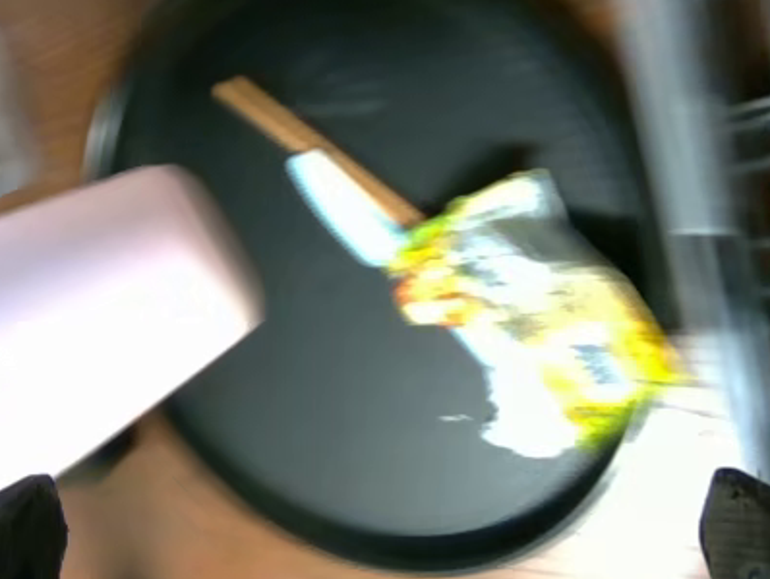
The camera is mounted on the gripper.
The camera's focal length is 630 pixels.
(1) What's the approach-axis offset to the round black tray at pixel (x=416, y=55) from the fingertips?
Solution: about 10 inches
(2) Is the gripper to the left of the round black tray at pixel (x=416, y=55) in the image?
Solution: yes
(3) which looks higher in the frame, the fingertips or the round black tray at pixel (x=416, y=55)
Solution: the round black tray at pixel (x=416, y=55)
